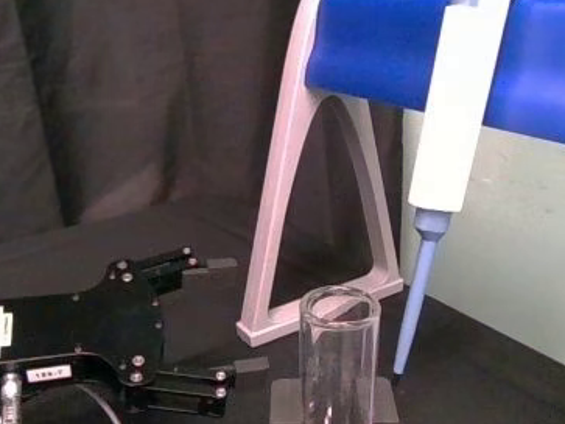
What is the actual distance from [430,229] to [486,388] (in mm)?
195

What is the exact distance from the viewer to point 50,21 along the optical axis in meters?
0.672

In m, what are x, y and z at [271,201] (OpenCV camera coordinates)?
(-0.008, -0.008, 0.483)

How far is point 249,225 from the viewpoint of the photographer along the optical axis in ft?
2.424

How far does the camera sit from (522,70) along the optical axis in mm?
303

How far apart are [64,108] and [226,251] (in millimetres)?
254

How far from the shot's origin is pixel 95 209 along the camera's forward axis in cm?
77.0

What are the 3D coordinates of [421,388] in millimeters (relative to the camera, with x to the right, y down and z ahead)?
(104, 133, 461)

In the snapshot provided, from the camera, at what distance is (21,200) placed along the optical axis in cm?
70.7

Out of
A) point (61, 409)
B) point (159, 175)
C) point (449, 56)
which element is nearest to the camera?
point (449, 56)

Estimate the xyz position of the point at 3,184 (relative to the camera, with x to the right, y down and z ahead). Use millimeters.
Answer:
(-315, -31, 692)

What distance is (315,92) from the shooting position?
0.462 m

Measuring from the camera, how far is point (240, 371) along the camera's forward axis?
33.2cm

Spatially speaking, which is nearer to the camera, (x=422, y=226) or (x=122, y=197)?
(x=422, y=226)

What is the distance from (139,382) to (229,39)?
0.556m

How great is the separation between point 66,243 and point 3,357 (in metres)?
0.425

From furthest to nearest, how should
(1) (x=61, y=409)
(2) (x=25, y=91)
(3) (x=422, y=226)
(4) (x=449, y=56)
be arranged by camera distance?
(2) (x=25, y=91), (1) (x=61, y=409), (3) (x=422, y=226), (4) (x=449, y=56)

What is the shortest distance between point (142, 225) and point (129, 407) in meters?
0.444

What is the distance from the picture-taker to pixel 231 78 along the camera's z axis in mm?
791

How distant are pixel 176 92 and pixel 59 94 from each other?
0.464ft

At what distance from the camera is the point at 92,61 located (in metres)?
0.709

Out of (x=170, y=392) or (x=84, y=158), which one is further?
(x=84, y=158)

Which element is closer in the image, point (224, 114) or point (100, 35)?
point (100, 35)
